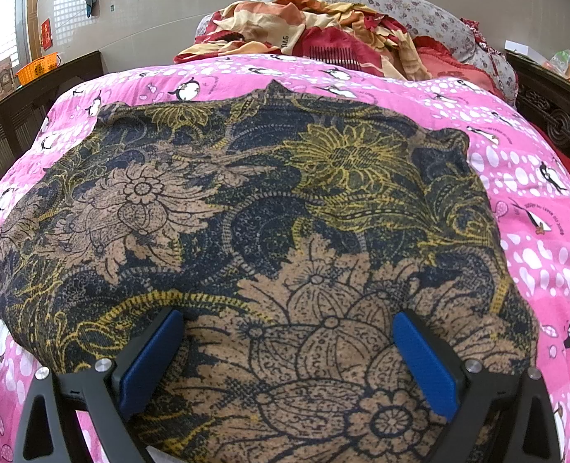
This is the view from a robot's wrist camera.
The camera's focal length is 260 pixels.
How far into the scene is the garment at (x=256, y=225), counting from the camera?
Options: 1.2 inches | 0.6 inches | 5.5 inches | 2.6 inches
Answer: 5.5 inches
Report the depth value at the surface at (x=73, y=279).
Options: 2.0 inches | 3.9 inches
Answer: 3.9 inches
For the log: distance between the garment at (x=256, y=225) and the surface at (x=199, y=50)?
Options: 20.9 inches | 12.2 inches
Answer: 20.9 inches
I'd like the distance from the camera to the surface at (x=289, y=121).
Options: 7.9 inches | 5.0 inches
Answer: 7.9 inches
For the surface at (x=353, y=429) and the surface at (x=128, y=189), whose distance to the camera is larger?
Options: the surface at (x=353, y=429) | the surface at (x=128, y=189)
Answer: the surface at (x=128, y=189)
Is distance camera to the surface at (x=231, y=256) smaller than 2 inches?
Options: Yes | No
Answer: No
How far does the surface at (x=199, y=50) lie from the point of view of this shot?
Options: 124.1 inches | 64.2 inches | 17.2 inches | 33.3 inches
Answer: 17.2 inches
